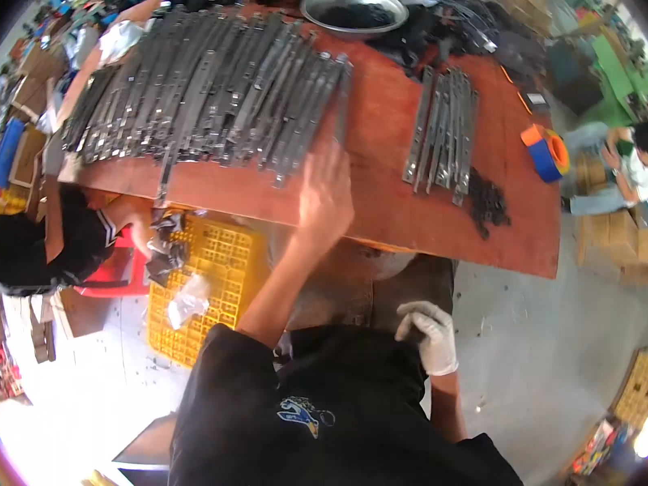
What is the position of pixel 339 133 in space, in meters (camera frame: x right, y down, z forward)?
(0.027, -0.198, 0.423)

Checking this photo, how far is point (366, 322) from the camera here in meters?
0.517

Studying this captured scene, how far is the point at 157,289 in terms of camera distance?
0.794 metres

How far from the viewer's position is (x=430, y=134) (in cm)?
41.1

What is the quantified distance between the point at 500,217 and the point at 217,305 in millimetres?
859

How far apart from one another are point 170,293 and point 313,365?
689 mm

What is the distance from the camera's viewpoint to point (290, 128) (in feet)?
1.378

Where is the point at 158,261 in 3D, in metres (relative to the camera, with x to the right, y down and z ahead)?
(-0.590, 0.068, 0.750)

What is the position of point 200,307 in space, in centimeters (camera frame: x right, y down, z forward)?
(-42.2, 22.2, 75.9)

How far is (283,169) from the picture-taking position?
43.0 centimetres

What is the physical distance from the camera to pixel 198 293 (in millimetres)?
804

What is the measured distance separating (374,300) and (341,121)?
1.271 feet

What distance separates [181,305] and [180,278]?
0.120 m

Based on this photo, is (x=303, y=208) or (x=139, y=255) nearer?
(x=303, y=208)

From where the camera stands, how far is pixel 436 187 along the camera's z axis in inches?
16.46

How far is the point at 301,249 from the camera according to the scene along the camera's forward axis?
1.201 ft

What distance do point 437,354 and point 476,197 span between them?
0.303m

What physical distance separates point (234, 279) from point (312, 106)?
610 millimetres

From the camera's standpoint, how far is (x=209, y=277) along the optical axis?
801 millimetres
